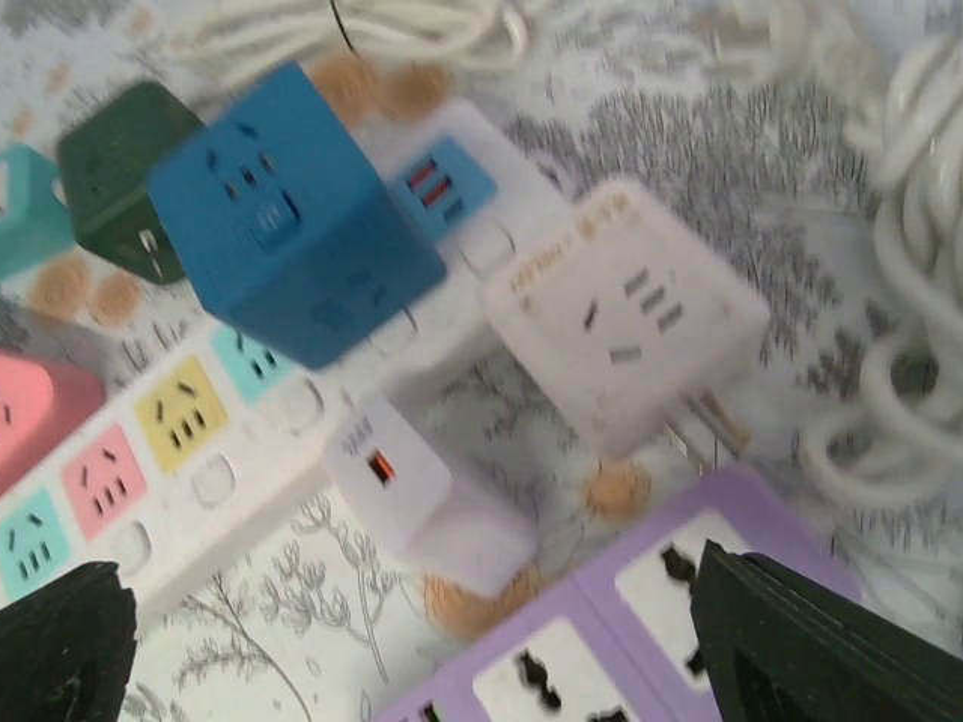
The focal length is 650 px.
Rotate this picture by 180°. Which side is the white charger block located at (431,507) on relative to the green cube socket located at (137,127), left or right? -> Left
If this photo were cropped to just its right half, would most of the green cube socket located at (137,127) survive the crop? -> No
If we keep only the pixel columns to the right of the white charger block located at (431,507)'s center, is the white power strip located at (164,518)'s center kept? -> No
Suppose the arm on whichever side of the frame is closer handles the white power strip located at (164,518). Is that the right-side arm? -> No
